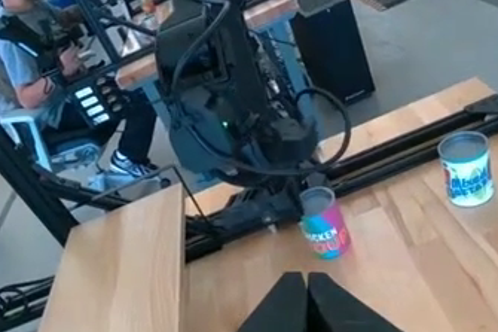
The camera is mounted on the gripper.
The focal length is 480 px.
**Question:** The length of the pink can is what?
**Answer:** 10.8 cm

